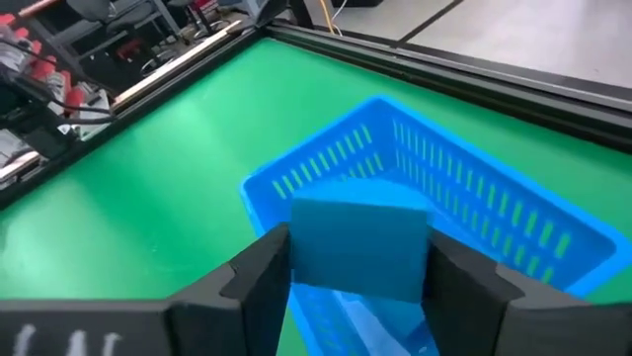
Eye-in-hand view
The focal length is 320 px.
To reach the blue bin at pixel 484,199, the blue block at pixel 360,248 would have to move horizontally in the image, toward the right.
Distance to the camera of the blue bin at pixel 484,199, compared with the blue block at pixel 360,248: farther.
